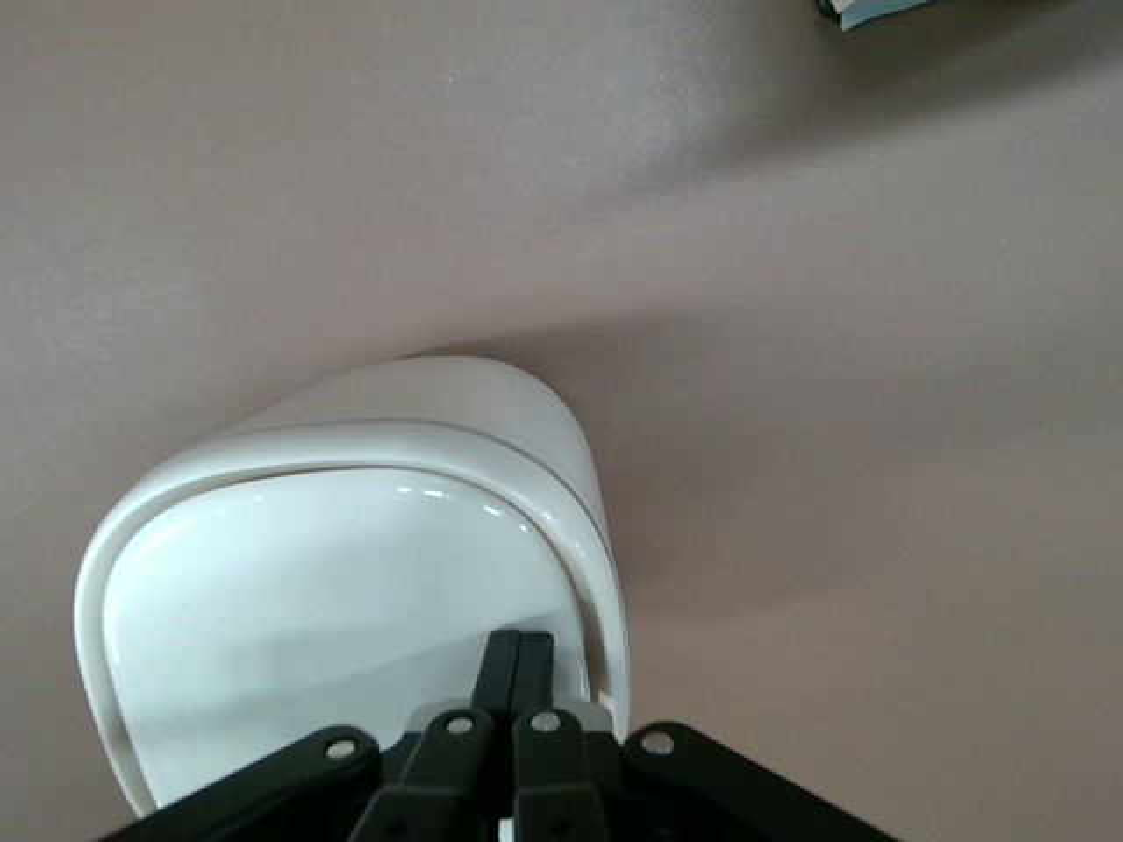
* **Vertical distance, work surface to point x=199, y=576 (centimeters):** 12.6
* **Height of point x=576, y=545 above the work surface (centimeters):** 12.3
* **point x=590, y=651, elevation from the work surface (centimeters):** 12.3
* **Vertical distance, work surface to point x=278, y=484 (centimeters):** 12.6
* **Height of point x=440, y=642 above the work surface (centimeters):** 12.6
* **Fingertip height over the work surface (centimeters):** 12.3
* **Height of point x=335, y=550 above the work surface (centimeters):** 12.6
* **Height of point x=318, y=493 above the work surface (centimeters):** 12.6
